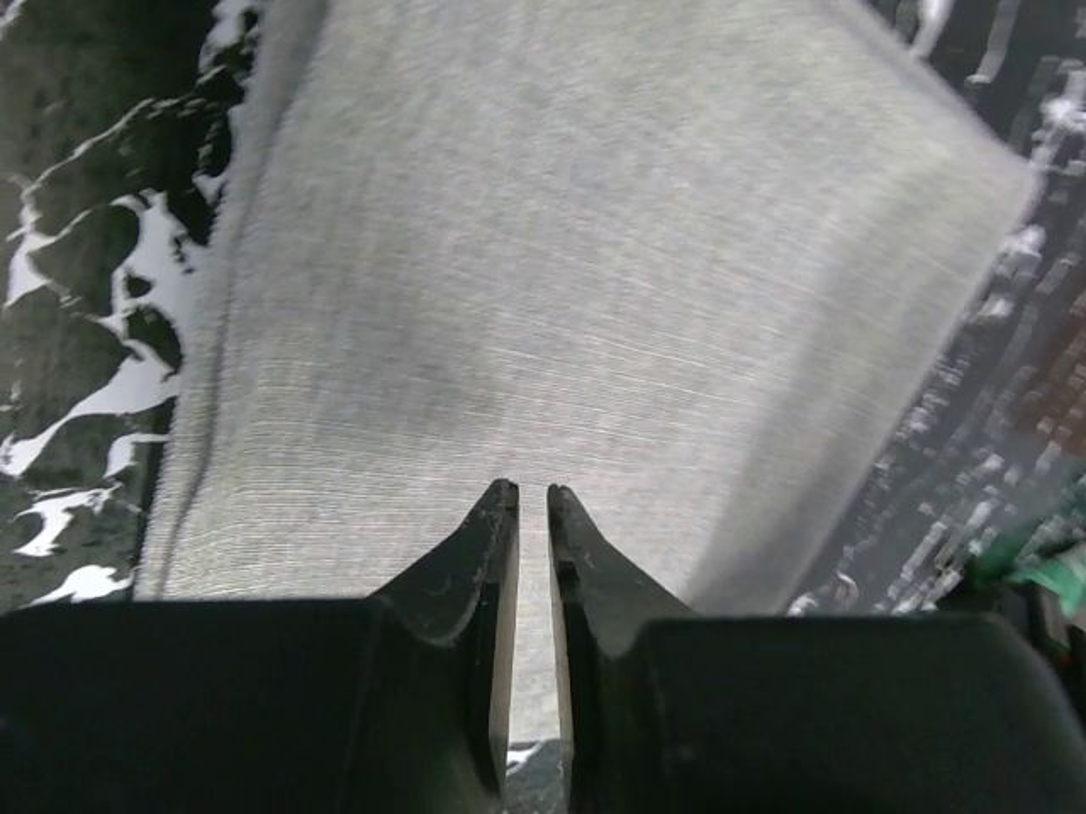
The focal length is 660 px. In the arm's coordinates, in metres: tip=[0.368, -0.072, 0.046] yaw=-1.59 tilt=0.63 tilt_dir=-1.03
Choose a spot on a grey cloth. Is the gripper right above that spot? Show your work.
Grey cloth: at (650, 255)
Where the gripper would land: (480, 439)
Gap right in the picture ≈ 0.051 m
Gap up in the picture ≈ 0.040 m
Picture right, in the arm's axes = (cos(yaw), sin(yaw)) = (cos(-1.59), sin(-1.59)) = (-0.019, -1.000)
Picture up, in the arm's axes = (-sin(yaw), cos(yaw)) = (1.000, -0.019)
Move = gap right × picture right + gap up × picture up = 0.051 × (-0.019, -1.000) + 0.040 × (1.000, -0.019) = (0.039, -0.052) m
New position = tip + move = (0.368, -0.072) + (0.039, -0.052) = (0.407, -0.124) m
Length of the move = √(0.039² + (-0.052)²) = 0.065 m
Lined up (within 0.02 m)? 0.065 ≥ 0.02, so no
